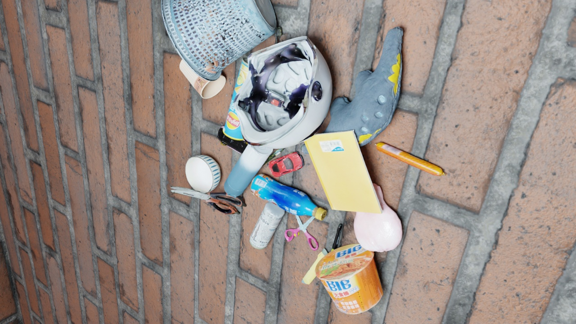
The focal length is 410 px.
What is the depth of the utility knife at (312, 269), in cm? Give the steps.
Edges: (326, 250), (304, 284)
Physical span across the view ≈ 11.1 cm
Apparent span = √((326 - 304)² + (284 - 250)²) = 40 px
Distance from the camera = focal length × physical span / apparent span = 410 × 11.1 / 40 = 113.8 cm
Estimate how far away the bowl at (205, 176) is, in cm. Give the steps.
Edges: (202, 154), (202, 192)
Physical span across the view ≈ 11.4 cm
Apparent span = 192 - 154 = 38 px
Distance from the camera = focal length × physical span / apparent span = 410 × 11.4 / 38 = 123.0 cm
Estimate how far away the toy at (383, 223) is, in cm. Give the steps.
Edges: (375, 183), (375, 251)
Physical span across the view ≈ 15.9 cm
Apparent span = 251 - 183 = 68 px
Distance from the camera = focal length × physical span / apparent span = 410 × 15.9 / 68 = 95.9 cm
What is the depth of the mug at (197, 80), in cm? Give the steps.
Edges: (179, 66), (225, 84)
Physical span across the view ≈ 13.4 cm
Apparent span = √((225 - 179)² + (84 - 66)²) = 49 px
Distance from the camera = focal length × physical span / apparent span = 410 × 13.4 / 49 = 112.1 cm
